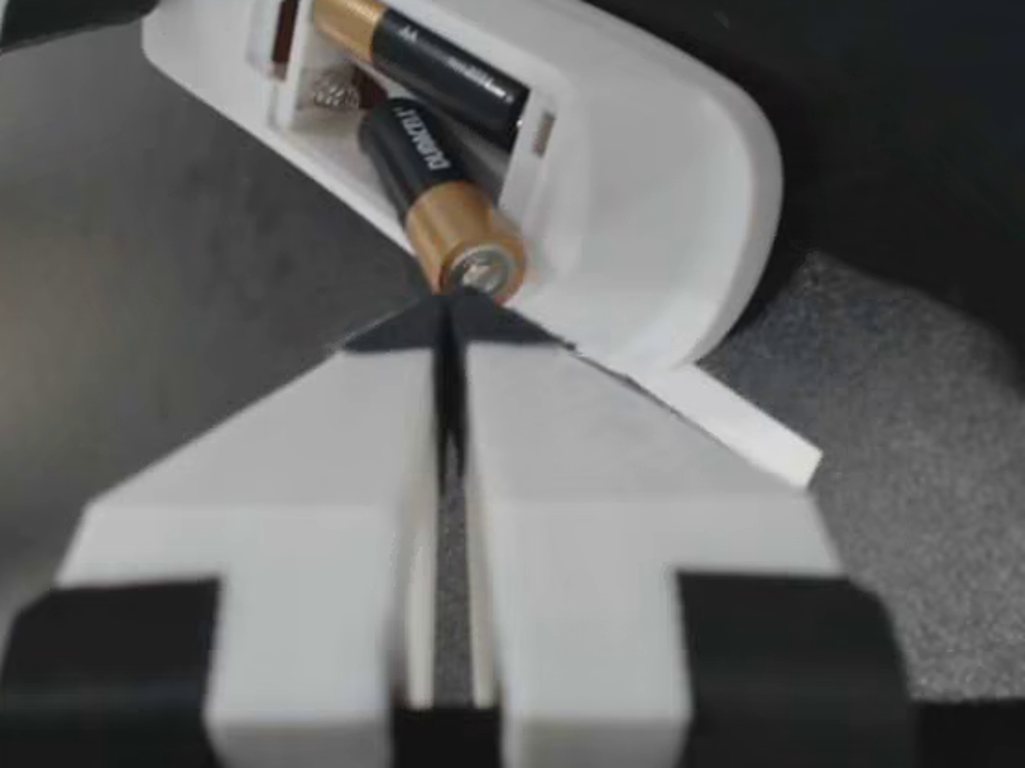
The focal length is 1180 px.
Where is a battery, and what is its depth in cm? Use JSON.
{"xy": [468, 246], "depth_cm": 16.2}
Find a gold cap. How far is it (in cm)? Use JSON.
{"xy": [346, 12], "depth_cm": 19.2}
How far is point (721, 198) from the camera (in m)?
0.159
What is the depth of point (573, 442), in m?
0.078
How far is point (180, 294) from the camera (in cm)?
29.1
